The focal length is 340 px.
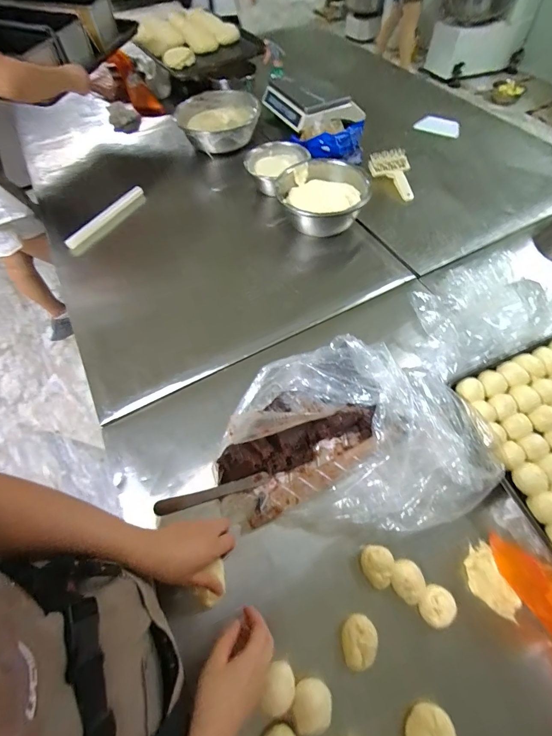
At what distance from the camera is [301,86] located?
128.3cm

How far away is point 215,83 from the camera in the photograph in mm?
1285

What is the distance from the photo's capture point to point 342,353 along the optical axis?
0.63m

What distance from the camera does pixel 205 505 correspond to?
0.61 metres

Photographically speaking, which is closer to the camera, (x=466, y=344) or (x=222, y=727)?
(x=222, y=727)

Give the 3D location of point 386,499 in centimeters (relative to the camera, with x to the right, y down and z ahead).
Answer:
(18.1, 21.6, 56.8)

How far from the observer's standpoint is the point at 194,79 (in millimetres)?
1302

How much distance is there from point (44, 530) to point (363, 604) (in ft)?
1.57

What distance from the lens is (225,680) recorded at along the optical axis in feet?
1.30

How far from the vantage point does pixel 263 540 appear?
623 millimetres

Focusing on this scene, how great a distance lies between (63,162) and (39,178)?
0.14 m

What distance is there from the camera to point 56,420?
5.191ft

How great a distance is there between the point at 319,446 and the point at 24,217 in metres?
1.21

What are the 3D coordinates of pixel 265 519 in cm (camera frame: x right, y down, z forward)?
(-1.8, 25.0, 57.4)

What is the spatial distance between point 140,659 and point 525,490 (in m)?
0.59

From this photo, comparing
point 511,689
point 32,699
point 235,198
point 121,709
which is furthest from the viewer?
point 235,198

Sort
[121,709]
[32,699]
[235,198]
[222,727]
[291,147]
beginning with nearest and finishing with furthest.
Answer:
[32,699] < [121,709] < [222,727] < [291,147] < [235,198]

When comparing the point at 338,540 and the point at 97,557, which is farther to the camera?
the point at 338,540

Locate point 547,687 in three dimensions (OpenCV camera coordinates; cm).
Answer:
(38.6, 45.2, 50.0)

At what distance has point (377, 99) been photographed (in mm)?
1387

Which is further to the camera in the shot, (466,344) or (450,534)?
(466,344)

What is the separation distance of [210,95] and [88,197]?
586 millimetres

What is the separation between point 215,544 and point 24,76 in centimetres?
118.3
